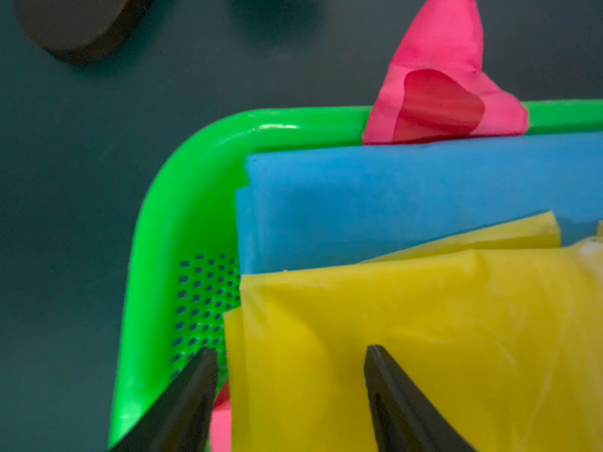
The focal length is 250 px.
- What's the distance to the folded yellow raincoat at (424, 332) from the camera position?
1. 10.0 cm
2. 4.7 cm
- 1. 10.0 cm
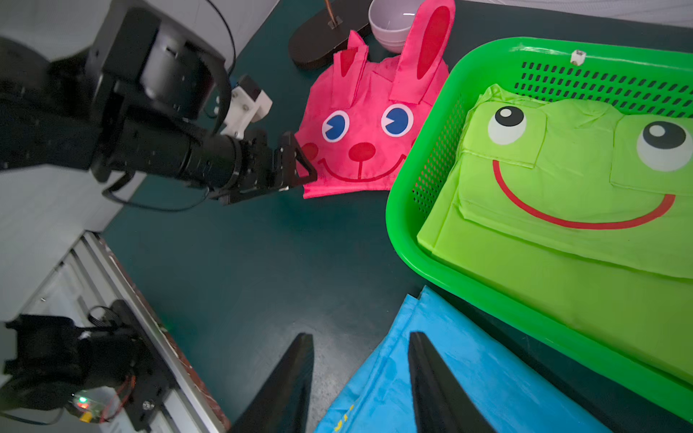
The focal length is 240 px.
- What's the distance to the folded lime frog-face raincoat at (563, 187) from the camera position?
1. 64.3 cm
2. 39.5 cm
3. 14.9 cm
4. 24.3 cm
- 4. 24.3 cm
